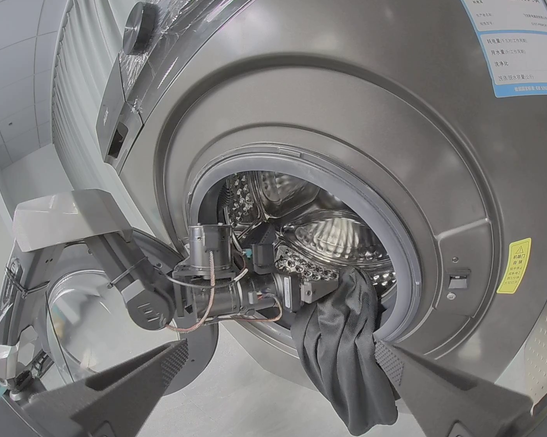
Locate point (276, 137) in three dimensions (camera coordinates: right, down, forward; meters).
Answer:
(0.002, -0.067, 0.163)

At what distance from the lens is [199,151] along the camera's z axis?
21.8 centimetres

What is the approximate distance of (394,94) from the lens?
3.96 inches

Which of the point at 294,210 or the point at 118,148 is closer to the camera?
the point at 118,148

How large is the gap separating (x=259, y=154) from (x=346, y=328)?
0.286m

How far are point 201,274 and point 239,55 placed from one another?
0.214 metres

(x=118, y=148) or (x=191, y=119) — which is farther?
(x=118, y=148)

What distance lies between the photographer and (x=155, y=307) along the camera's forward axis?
7.79 inches

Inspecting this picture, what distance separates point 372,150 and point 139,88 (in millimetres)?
256

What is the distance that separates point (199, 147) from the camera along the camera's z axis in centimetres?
21.5

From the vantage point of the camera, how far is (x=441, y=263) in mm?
136

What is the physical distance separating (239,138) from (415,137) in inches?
5.64

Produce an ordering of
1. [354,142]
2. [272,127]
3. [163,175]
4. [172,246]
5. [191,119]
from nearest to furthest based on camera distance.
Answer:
[354,142] < [272,127] < [191,119] < [163,175] < [172,246]

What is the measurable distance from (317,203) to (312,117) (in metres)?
0.390

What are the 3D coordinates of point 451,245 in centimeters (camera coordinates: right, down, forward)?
(13.9, 1.8, 12.4)

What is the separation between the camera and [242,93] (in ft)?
0.503

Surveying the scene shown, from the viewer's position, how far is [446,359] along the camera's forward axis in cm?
16.3

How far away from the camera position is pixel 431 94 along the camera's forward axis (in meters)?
0.087

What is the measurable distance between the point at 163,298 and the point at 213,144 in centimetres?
18.0

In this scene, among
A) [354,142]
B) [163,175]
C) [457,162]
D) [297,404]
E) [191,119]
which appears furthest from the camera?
[297,404]

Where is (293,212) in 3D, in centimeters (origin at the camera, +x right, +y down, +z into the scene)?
(5.8, -1.8, 57.7)

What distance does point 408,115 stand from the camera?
102 millimetres

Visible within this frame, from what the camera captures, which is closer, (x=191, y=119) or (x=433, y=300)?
(x=433, y=300)
